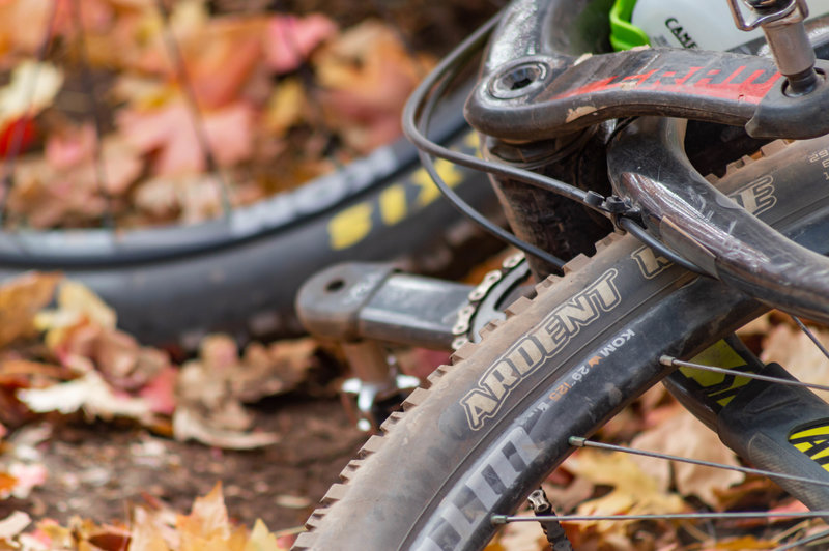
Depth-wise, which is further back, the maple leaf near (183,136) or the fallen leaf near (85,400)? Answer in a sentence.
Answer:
Out of the maple leaf near (183,136) and the fallen leaf near (85,400), the one further from the camera is the maple leaf.
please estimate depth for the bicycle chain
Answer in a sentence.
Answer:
The bicycle chain has a depth from the camera of 82.0cm.
